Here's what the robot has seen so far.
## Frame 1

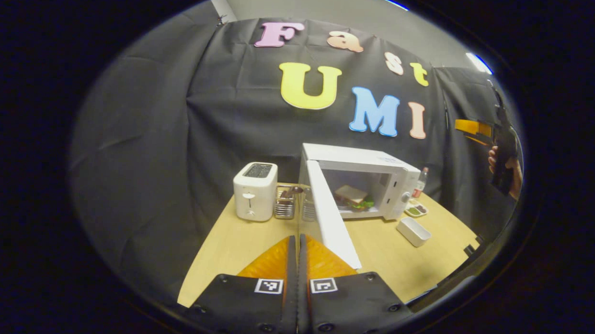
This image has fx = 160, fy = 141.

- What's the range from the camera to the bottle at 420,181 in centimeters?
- 67cm
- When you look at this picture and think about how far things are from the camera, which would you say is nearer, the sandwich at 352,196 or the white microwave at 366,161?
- the white microwave
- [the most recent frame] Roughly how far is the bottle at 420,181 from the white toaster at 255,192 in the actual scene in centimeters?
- 87cm
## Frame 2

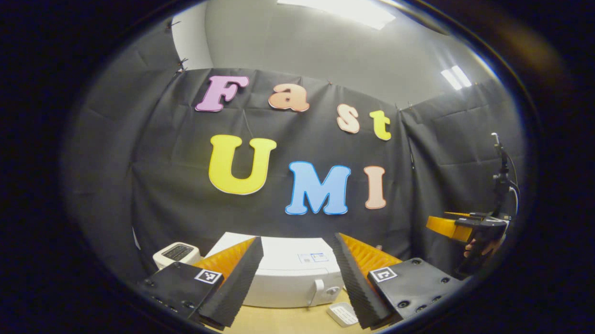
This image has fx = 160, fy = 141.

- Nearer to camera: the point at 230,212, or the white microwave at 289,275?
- the white microwave at 289,275
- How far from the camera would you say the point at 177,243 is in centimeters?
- 43cm
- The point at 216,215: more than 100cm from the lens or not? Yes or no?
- no
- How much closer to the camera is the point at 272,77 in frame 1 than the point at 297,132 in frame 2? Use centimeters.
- 19cm
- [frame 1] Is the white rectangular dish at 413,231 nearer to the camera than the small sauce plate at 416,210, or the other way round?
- the white rectangular dish
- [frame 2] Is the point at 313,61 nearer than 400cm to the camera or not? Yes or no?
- yes
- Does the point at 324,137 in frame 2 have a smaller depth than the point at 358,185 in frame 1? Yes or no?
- no
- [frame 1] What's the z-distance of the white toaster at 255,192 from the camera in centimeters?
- 47cm
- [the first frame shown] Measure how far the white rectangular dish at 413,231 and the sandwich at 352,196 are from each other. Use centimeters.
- 32cm
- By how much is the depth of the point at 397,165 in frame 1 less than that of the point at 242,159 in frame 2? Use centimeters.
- 26cm
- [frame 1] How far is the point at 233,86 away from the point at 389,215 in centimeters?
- 101cm
